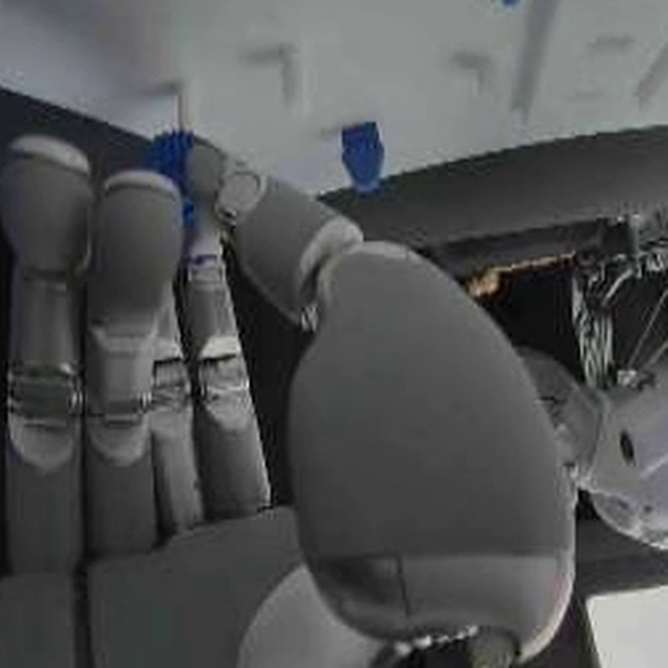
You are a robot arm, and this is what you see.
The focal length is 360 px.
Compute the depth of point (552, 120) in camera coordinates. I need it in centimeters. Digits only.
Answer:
15.9
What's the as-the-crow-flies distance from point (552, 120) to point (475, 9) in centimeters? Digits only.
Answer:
10.2
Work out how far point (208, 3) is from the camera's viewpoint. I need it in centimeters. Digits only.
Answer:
7.2
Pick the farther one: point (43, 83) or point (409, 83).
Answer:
point (409, 83)
